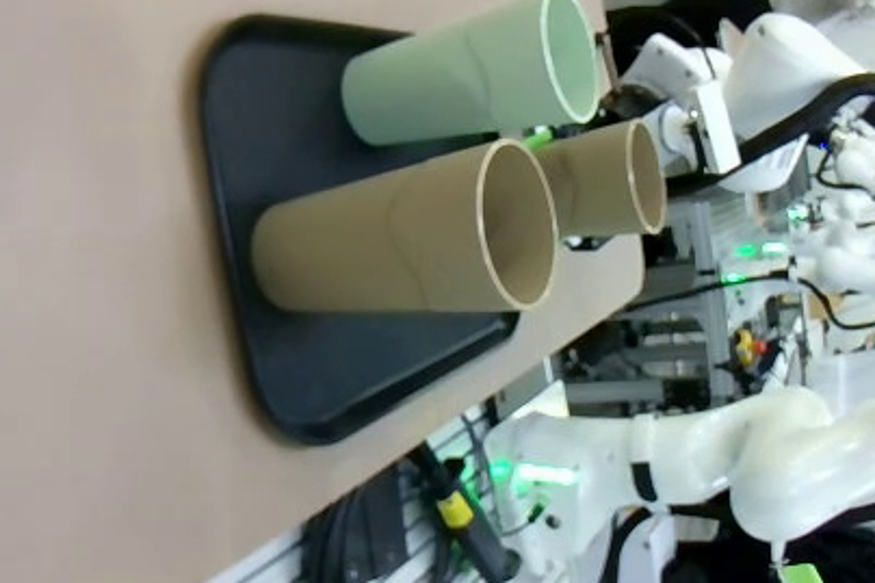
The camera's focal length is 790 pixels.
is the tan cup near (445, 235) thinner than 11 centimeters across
yes
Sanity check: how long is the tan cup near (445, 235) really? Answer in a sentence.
Taking its longest dimension, the tan cup near (445, 235) measures about 17.0 centimeters.
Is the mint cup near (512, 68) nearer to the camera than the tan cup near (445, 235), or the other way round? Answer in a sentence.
Of the two, the tan cup near (445, 235) and the mint cup near (512, 68), the one nearest the camera is the tan cup.
